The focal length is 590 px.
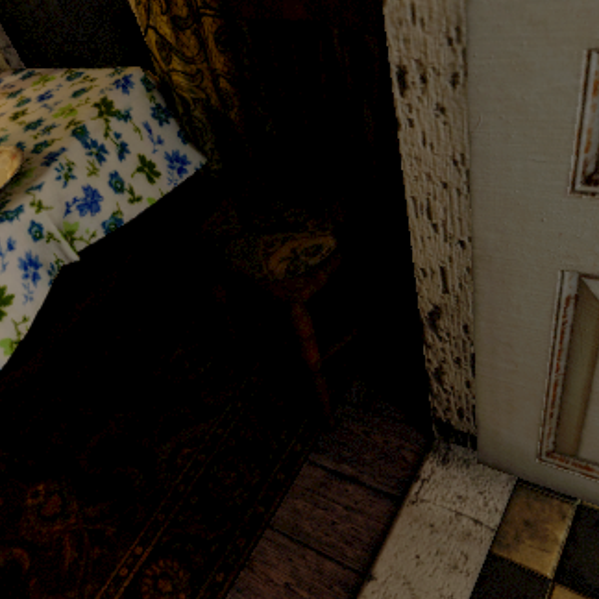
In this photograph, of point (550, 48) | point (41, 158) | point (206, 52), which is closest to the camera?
point (550, 48)

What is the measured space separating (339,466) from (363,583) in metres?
0.35

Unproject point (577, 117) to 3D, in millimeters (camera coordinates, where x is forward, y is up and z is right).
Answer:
(851, 233, 354)

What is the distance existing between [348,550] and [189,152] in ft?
4.28

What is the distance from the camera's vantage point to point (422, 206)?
44.2 inches

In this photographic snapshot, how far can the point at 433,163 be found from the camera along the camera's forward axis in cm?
105

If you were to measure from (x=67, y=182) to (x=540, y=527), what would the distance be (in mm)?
1495

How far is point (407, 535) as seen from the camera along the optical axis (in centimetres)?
151

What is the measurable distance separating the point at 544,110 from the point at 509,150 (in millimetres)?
78

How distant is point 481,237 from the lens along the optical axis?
1.07 m

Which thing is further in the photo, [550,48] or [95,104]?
[95,104]

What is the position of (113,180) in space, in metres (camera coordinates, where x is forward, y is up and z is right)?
(1.71, 0.35, -0.56)

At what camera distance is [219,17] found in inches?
63.2

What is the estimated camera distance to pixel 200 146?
1.96 m

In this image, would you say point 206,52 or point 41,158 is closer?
point 41,158

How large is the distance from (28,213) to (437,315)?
3.37ft

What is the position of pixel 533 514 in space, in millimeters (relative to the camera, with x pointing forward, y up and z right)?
(1523, -540, 565)

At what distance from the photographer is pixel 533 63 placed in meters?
0.83

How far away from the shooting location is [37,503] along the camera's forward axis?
182 cm

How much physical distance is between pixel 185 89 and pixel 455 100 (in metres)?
1.10

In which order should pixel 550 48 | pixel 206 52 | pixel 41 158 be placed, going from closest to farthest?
pixel 550 48, pixel 41 158, pixel 206 52

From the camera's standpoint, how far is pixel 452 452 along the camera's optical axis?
65.0 inches
